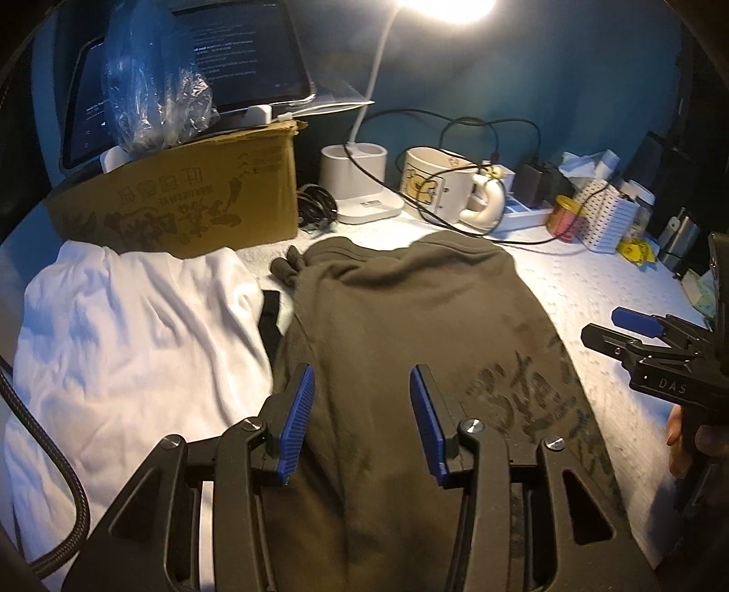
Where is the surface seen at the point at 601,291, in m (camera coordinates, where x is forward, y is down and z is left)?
(0.289, -0.015, -0.338)

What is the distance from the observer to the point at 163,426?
0.126 meters

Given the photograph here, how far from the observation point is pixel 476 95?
0.904 feet

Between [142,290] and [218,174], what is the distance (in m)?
0.115

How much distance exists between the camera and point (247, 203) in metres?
0.236

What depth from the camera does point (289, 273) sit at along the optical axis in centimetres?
23.6

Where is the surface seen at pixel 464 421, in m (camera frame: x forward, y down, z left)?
(0.077, 0.037, -0.032)

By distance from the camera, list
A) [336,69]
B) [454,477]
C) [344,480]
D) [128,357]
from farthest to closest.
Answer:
[336,69] → [128,357] → [344,480] → [454,477]

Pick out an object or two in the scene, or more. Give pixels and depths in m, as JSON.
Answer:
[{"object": "white cloth", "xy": [136, 328], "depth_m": 0.154}, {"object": "dark olive garment", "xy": [410, 318], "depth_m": 0.216}, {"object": "cardboard box", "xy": [191, 200], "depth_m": 0.204}]

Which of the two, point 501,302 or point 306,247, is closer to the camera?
point 501,302

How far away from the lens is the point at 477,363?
0.622ft

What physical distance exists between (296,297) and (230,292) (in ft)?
0.161

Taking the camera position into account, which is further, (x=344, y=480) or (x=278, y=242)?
(x=278, y=242)

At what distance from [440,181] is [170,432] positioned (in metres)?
0.356

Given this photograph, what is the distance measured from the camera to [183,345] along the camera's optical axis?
0.558 feet

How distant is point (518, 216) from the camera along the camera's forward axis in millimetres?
348

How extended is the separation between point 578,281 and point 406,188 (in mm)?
271

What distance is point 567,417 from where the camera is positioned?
16.0 cm
